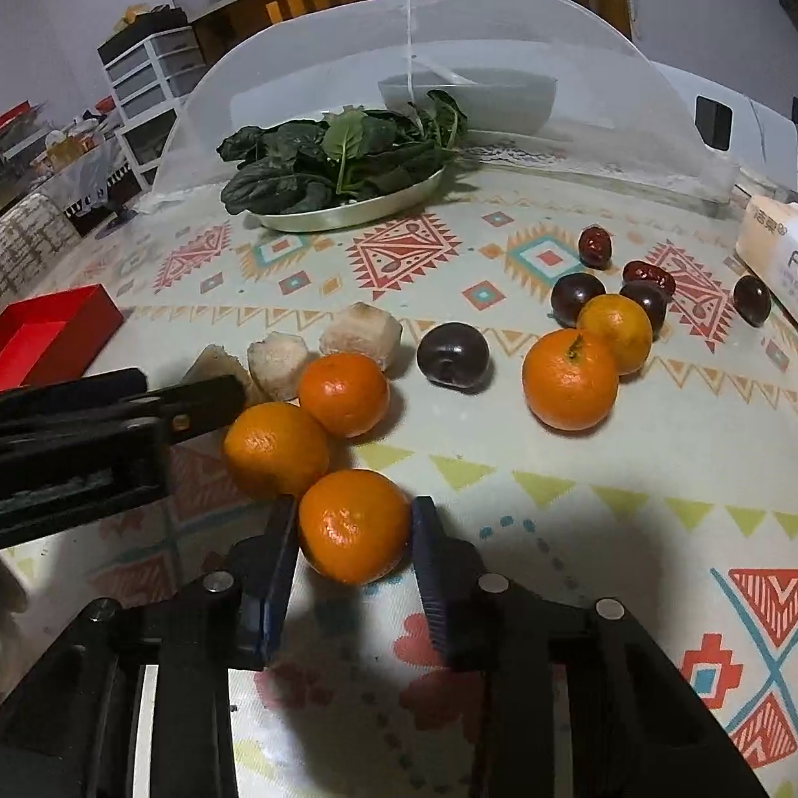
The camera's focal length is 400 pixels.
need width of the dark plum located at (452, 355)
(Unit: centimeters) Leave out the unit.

2.8

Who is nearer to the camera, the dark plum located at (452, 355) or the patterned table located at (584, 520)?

patterned table

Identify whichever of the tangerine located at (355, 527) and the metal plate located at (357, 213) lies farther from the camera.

metal plate

